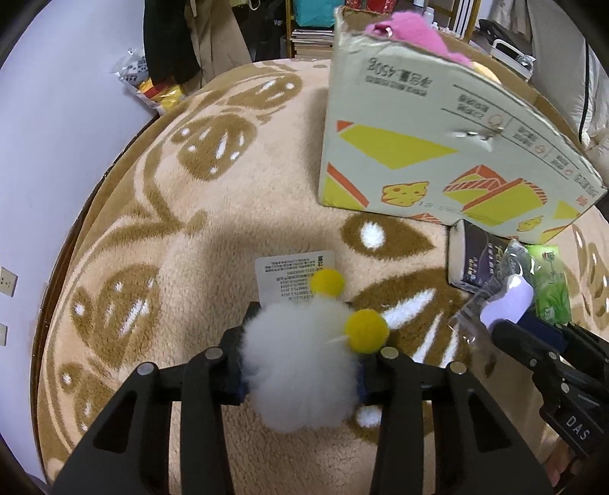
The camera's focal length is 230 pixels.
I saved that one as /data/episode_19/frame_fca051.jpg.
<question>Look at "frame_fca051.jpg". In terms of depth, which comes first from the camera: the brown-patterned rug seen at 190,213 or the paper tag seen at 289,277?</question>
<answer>The paper tag.</answer>
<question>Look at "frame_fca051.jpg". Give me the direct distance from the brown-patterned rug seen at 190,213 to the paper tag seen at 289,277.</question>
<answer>Approx. 11 cm.</answer>
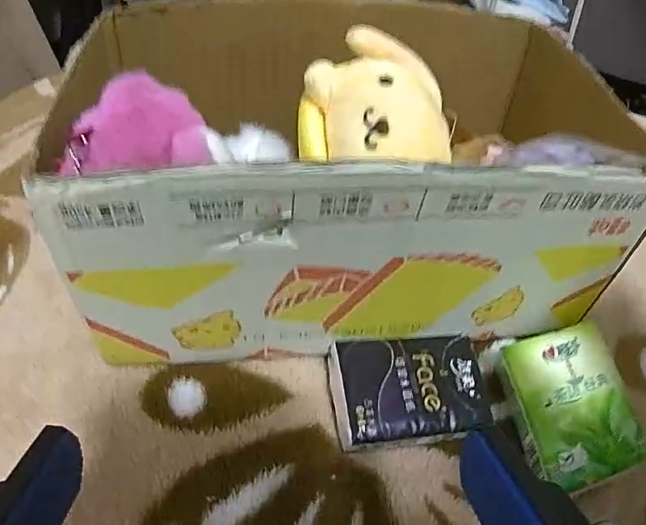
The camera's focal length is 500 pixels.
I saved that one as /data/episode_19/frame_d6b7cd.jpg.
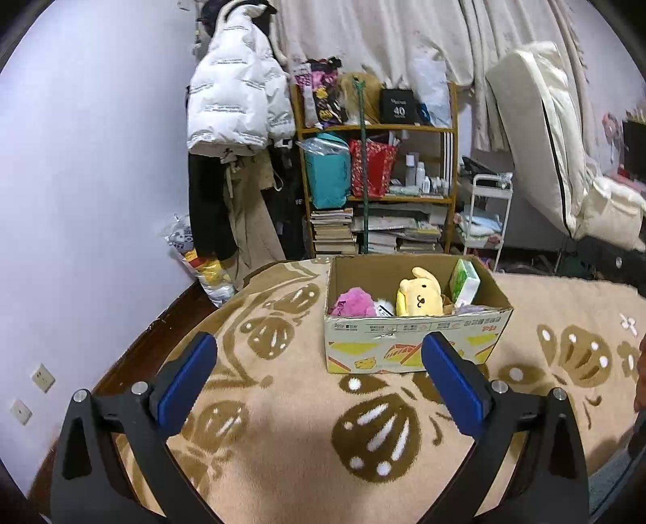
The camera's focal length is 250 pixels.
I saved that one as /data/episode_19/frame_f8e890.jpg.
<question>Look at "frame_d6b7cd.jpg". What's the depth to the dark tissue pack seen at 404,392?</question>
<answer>Approx. 20 cm.</answer>
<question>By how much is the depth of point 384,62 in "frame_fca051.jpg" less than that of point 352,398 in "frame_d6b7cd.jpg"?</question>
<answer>14 cm.</answer>
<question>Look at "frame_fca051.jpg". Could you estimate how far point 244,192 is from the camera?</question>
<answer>Approx. 17 cm.</answer>
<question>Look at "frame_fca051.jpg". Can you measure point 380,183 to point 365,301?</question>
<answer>Approx. 7 cm.</answer>
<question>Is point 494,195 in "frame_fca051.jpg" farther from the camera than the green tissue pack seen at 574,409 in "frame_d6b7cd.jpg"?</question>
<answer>No.</answer>
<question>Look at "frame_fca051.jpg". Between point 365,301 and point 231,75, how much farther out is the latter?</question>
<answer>Approx. 17 cm.</answer>
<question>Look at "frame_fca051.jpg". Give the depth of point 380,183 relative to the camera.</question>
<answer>Approx. 12 cm.</answer>
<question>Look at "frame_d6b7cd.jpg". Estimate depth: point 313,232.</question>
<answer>Approx. 16 cm.</answer>
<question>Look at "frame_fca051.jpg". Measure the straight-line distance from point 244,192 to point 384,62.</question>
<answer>Approx. 13 cm.</answer>
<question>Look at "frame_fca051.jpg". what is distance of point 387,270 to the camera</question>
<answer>Approx. 14 cm.</answer>
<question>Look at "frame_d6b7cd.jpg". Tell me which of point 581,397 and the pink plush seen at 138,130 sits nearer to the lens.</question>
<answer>The pink plush seen at 138,130.</answer>
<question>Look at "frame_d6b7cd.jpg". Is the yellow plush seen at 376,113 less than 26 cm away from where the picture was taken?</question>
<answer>Yes.</answer>
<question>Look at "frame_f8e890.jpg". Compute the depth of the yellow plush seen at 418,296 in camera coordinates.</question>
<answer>Approx. 31 cm.</answer>
